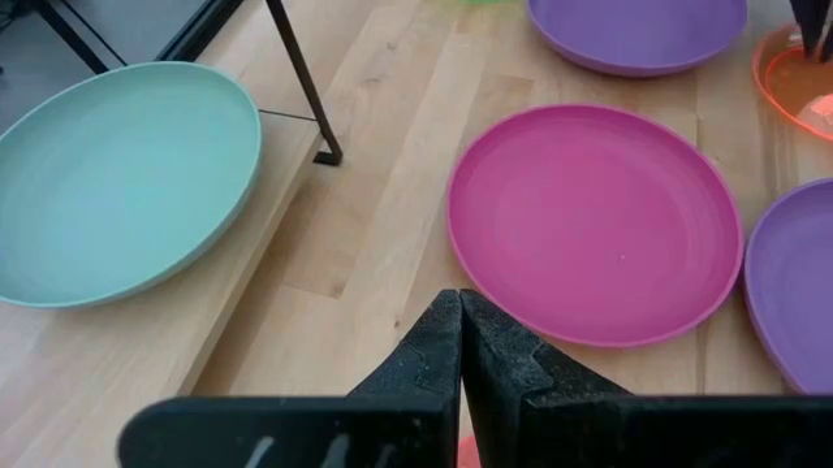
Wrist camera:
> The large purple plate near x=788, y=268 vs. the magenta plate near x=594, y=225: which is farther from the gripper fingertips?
The large purple plate
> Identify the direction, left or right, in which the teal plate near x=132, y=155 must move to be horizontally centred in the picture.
Right
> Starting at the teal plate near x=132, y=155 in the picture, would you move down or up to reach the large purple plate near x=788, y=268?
Down
